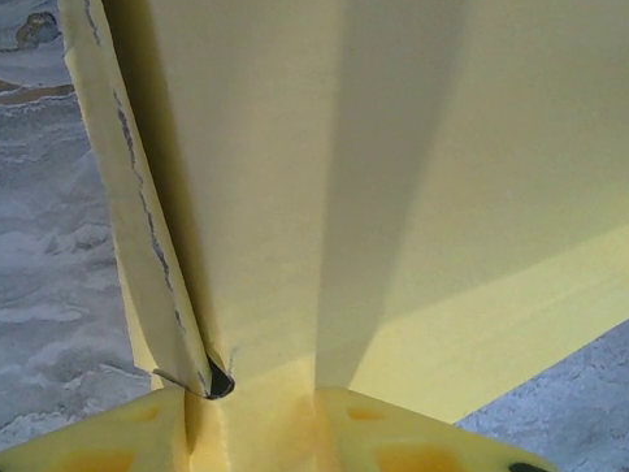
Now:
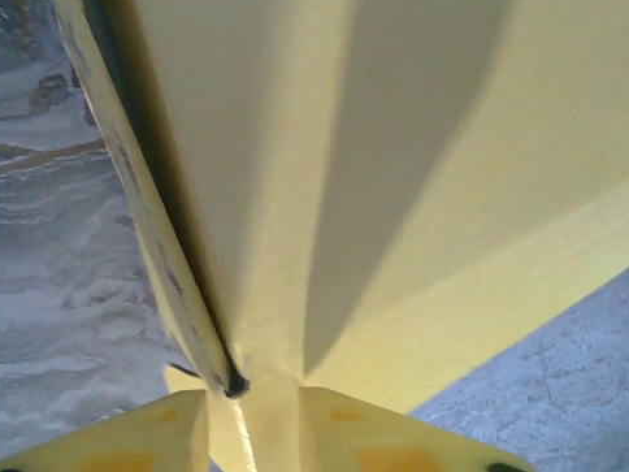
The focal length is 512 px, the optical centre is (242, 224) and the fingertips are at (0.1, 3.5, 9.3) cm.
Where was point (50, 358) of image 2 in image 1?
[31, 306]
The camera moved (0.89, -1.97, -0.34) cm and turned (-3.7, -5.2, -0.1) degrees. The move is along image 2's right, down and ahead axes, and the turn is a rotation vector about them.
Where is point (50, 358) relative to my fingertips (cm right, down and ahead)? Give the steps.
In image 1: (31, 306)
Lens distortion: small
With the camera's turn undone = (31, 306) rotated by (3.7, 5.2, 0.1) degrees = (85, 270)
Shift in y = 270 - 358 = -88 px
Pixels from centre = 270 - 224 = 46 px
Depth = (focal length × move down - pixels from centre × move ahead) / shift = (512 × (-1.97) - 46 × (-0.34)) / (-88) = (-1008.64 - (-15.64)) / (-88) = -993 / (-88) = 11.3 cm
Right of the camera = (x - centre x) × depth / focal length = (50 - 242) × 11.3 / 512 = -4.2 cm
Down from the camera = (y - centre y) × depth / focal length = (358 - 224) × 11.3 / 512 = 3.0 cm
Offset = (right, down, depth) - fingertips = (-4.2, 3.0, 11.3) - (0.1, 3.5, 9.3) = (-4.3, -0.5, 2.0) cm
Between the fingers? no
